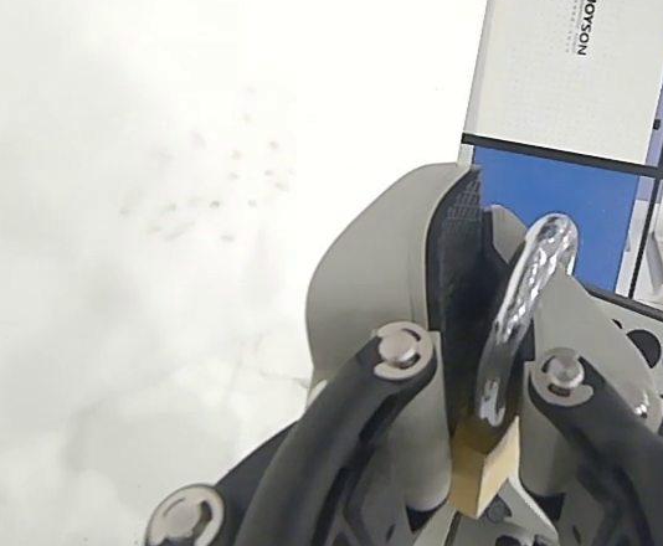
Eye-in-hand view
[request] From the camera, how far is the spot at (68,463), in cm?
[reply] 25.3 centimeters
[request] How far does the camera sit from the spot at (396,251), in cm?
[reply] 10.6 centimeters
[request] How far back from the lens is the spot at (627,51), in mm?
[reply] 2498 millimeters
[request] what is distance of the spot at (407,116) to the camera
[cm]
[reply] 49.3 centimeters
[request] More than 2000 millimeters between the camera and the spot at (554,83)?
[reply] Yes
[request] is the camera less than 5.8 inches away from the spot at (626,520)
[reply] Yes
